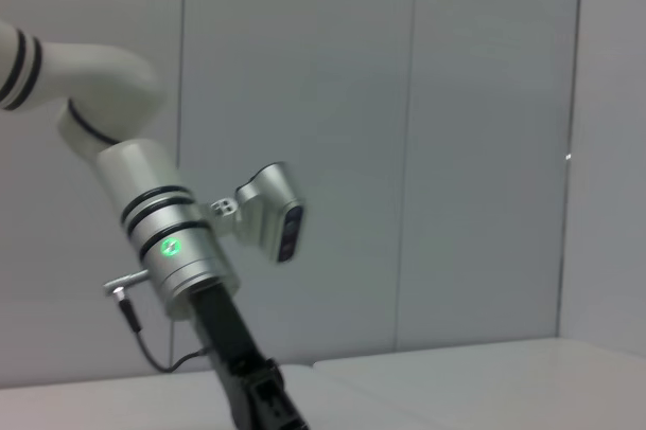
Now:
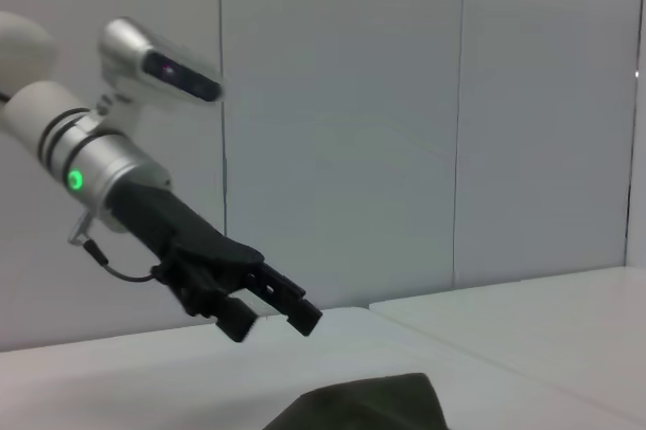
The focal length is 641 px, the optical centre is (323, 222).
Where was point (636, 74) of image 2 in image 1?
[568, 156]
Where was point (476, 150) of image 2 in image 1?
[421, 217]
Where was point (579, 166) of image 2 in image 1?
[516, 238]
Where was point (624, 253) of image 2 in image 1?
[556, 324]
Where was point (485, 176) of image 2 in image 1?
[428, 242]
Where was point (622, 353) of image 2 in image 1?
[554, 418]
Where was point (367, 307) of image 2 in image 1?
[312, 365]
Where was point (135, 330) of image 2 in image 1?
[71, 382]
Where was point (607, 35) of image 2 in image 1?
[543, 118]
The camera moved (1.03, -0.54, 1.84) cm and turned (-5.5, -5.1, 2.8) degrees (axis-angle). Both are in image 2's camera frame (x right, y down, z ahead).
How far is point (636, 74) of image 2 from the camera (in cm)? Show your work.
Match in image 1: (568, 156)
Lens distortion: small
Without the rotation = (568, 156) rotated by (5.5, 5.1, -2.8) degrees = (635, 75)
Parallax in x = 635 - 636 = -1 px, too small to triangulate
Depth by eye ≈ 119.4 cm
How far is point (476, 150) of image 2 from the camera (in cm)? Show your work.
Match in image 1: (421, 217)
Lens distortion: small
Without the rotation = (421, 217) rotated by (5.5, 5.1, -2.8) degrees = (479, 148)
Parallax in x = 479 - 476 = 3 px, too small to triangulate
Depth by eye ≈ 106.3 cm
